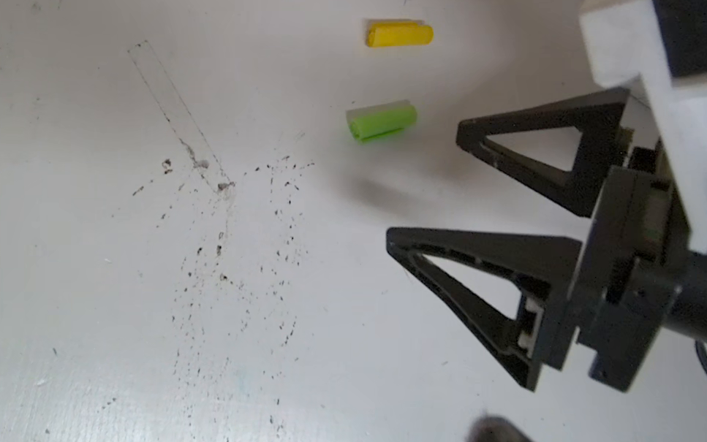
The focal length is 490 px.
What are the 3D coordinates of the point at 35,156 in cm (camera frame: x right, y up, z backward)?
(-15.2, 2.8, -20.4)

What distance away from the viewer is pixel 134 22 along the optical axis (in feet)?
0.738

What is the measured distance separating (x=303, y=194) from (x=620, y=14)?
0.158 metres

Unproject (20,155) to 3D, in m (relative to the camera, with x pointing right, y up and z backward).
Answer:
(-0.157, 0.028, -0.200)

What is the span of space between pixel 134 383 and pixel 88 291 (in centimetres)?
5.0

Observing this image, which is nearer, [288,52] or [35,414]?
[35,414]

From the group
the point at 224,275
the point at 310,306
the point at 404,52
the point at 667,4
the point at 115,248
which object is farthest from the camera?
the point at 404,52

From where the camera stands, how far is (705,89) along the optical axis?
0.181m

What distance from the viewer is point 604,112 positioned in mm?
268

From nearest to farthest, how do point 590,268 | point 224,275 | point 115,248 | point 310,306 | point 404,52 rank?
point 590,268, point 115,248, point 224,275, point 310,306, point 404,52

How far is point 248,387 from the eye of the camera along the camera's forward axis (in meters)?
0.264

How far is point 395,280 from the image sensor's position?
1.014ft

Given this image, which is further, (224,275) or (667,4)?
(224,275)

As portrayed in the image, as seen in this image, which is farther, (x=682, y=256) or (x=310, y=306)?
(x=310, y=306)

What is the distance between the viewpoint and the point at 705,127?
0.632ft

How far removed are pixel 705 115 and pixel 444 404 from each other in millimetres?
203

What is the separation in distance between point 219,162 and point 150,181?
0.124 ft

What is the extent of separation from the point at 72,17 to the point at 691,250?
10.83 inches

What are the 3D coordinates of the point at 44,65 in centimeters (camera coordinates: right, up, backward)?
(-14.9, 7.0, -20.4)

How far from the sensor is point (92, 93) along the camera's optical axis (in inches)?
8.50

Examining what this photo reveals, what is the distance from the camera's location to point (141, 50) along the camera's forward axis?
0.227 meters

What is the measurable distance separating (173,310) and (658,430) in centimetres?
35.8

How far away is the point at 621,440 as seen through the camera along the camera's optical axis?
40.4cm
